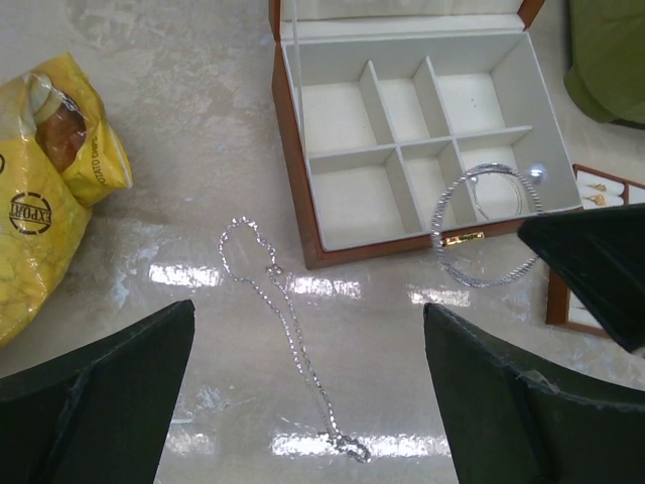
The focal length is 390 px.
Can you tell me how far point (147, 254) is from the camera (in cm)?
30.7

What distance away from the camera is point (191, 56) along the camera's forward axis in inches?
13.65

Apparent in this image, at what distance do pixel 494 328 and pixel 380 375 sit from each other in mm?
114

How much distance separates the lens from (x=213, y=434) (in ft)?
0.957

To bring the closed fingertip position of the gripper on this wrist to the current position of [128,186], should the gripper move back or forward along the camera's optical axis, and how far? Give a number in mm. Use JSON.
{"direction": "forward", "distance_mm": 96}

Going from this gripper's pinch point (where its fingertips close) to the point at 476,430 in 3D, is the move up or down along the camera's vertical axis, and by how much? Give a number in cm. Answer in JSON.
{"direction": "down", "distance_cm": 2.2}

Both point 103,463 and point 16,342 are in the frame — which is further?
point 16,342

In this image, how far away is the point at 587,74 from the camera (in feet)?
1.283

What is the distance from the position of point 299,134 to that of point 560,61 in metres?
0.336

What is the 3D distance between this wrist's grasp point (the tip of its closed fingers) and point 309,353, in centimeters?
18.0

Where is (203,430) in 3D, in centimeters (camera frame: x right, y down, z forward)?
(-9.4, 13.8, 29.1)

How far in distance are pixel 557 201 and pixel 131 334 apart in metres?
0.354

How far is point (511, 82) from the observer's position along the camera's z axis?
1.225 feet

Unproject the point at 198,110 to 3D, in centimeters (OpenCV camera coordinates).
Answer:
(-11.3, -11.7, 33.8)

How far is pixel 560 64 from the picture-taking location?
0.427 meters

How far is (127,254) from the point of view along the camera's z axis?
30.5 cm

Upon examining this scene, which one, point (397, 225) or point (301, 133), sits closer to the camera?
point (301, 133)

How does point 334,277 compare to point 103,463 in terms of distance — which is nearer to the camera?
point 103,463

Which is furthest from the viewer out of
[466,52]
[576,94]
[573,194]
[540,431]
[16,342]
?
[576,94]

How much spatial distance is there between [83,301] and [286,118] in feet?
0.685

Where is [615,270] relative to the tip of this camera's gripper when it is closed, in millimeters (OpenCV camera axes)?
(139, -13, 29)

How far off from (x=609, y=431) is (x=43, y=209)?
276 millimetres

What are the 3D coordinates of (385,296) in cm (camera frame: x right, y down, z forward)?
(4.8, 4.4, 33.8)

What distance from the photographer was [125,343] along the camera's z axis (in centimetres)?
9.9

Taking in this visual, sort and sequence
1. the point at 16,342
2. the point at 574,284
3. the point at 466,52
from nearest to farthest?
the point at 574,284, the point at 16,342, the point at 466,52

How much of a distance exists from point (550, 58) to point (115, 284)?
486mm

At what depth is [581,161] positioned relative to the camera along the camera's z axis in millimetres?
406
